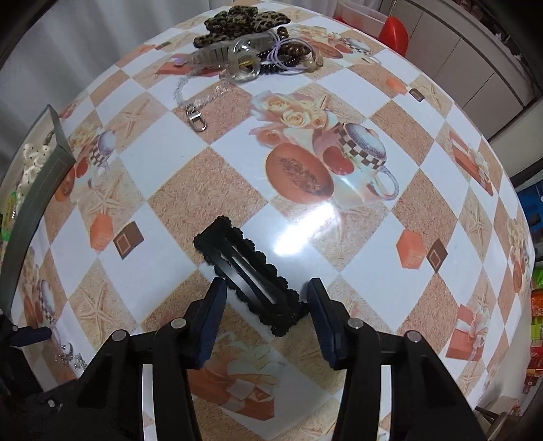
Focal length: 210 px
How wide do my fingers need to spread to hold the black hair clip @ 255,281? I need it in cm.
2.5 centimeters
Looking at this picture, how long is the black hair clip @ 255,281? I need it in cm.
8.0 centimeters
